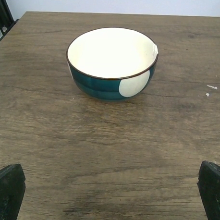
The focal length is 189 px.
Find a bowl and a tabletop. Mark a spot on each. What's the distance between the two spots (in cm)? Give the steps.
Bowl: at (112, 61), depth: about 28.3 cm
Tabletop: at (99, 148), depth: about 21.7 cm
Offset in the image plane: about 11.7 cm
Depth offset = 28.3 - 21.7 = 6.6 cm
Distance = sqrt(offset in the image plane^2 + depth offset^2) = sqrt(11.7^2 + 6.6^2) = 13.4 cm
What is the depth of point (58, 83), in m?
0.288
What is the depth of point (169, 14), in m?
0.432
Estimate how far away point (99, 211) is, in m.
0.175
